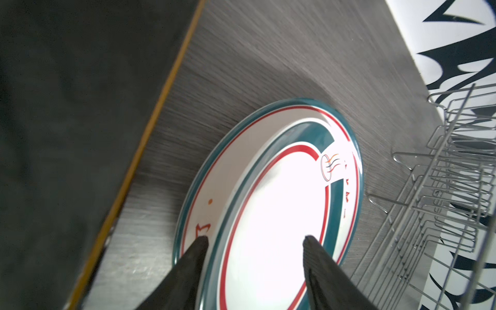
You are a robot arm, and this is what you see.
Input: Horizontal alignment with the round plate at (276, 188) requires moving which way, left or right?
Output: Right, judging by the image.
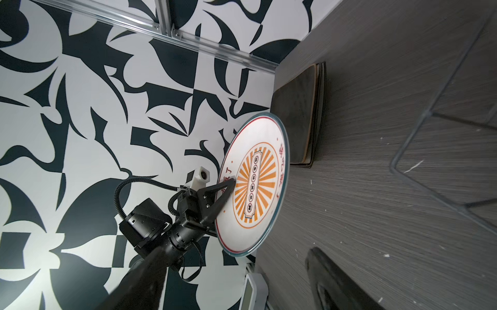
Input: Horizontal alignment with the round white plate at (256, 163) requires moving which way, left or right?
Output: Right, judging by the image.
